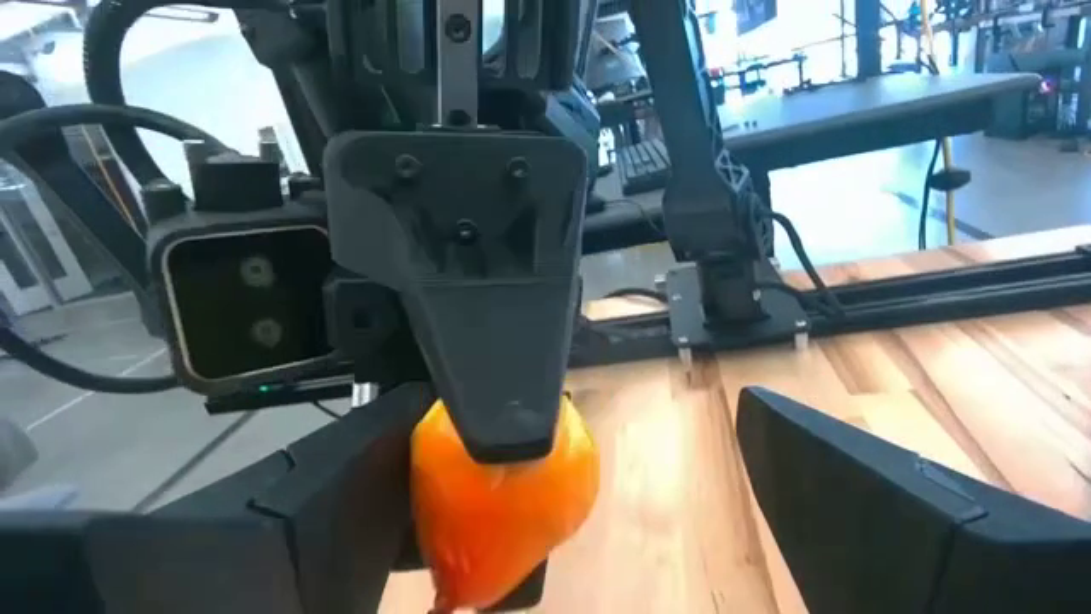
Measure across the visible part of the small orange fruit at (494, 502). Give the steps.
True span ≈ 3.0 cm
Edges: (413, 508), (595, 496)
Apparent span = √((595 − 413)² + (508 − 496)²) = 182 px
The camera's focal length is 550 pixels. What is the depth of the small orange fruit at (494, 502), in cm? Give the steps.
Distance from the camera = focal length × true span ÷ apparent span = 550 × 3.0 ÷ 182 = 9.1 cm
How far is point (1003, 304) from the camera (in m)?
0.489
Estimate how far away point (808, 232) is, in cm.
304.1
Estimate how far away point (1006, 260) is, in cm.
54.4
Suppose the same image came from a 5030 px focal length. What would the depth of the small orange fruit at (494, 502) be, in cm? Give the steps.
Distance from the camera = focal length × true span ÷ apparent span = 5030 × 3.0 ÷ 182 = 82.9 cm
